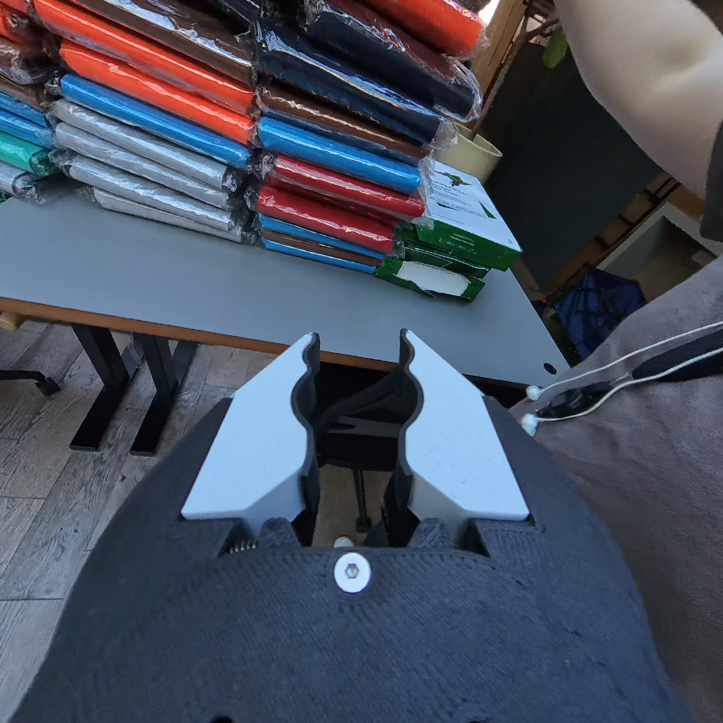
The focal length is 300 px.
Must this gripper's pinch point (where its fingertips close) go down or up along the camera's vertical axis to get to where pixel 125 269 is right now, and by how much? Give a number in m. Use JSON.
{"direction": "up", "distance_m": 0.146}

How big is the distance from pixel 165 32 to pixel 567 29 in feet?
1.67

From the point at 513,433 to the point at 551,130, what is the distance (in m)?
4.32

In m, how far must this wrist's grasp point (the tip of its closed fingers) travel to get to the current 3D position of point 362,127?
0.48

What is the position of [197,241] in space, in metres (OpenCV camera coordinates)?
(-0.338, -0.247, 0.626)

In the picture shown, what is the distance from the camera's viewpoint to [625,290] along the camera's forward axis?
2409 mm

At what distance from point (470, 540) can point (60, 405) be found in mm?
1574

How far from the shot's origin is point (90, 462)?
105.7 centimetres

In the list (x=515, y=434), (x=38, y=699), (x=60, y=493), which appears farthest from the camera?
(x=60, y=493)

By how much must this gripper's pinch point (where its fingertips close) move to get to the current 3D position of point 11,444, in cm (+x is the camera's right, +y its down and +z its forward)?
(-117.3, 29.1, 86.4)

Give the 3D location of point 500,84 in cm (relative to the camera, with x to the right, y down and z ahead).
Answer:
(108.3, -215.6, 236.2)

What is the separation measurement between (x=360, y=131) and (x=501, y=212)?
154.22 inches

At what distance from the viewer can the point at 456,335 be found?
0.71 meters

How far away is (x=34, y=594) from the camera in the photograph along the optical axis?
839 millimetres

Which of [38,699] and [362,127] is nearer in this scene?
[38,699]

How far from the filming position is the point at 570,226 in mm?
2805

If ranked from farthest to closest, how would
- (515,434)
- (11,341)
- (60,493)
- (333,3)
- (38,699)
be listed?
(11,341) > (60,493) > (333,3) > (515,434) > (38,699)

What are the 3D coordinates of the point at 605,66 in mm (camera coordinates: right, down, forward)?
(268, -325, 334)

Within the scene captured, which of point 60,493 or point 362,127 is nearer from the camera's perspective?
point 362,127

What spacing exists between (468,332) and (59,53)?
842mm

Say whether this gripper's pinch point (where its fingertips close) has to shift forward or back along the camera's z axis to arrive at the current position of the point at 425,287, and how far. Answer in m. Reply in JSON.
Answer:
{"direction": "forward", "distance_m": 0.600}

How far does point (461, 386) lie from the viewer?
97 millimetres

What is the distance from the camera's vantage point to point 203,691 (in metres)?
0.04

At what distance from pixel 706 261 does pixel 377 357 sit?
2.80m

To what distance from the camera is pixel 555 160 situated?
301.3 centimetres

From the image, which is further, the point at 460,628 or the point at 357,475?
the point at 357,475

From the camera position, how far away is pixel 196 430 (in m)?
0.08
